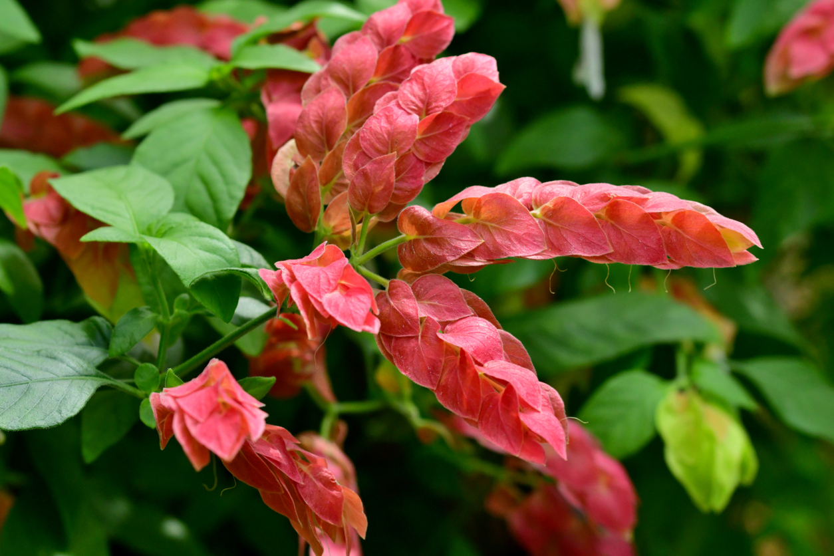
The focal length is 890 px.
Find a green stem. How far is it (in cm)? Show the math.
Position in the image: (222, 344)
Endpoints: (174, 374), (275, 310)
Apparent span = sqrt((275 - 174)**2 + (374 - 310)**2) = 120 px
True span ~ 2.7 cm
Depth = focal length * true span / apparent span = 890 * 2.7 / 120 = 20.0 cm
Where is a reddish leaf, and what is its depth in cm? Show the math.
Position in the image: (432, 240)
Endpoints: (400, 231), (480, 243)
Apparent span = sqrt((480 - 400)**2 + (243 - 231)**2) = 81 px
True span ~ 1.7 cm
Depth = focal length * true span / apparent span = 890 * 1.7 / 81 = 18.7 cm
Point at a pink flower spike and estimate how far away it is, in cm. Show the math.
Position in the image: (209, 415)
Endpoints: (153, 414), (265, 417)
Apparent span = sqrt((265 - 153)**2 + (417 - 414)**2) = 112 px
True span ~ 2.0 cm
Depth = focal length * true span / apparent span = 890 * 2.0 / 112 = 15.9 cm
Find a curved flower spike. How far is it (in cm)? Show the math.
Position in the image: (324, 291)
Endpoints: (262, 269), (378, 319)
Apparent span = sqrt((378 - 262)**2 + (319 - 269)**2) = 126 px
True span ~ 2.5 cm
Depth = focal length * true span / apparent span = 890 * 2.5 / 126 = 17.7 cm
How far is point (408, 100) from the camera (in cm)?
20.2
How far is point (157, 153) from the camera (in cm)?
25.9
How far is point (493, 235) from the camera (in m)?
0.187
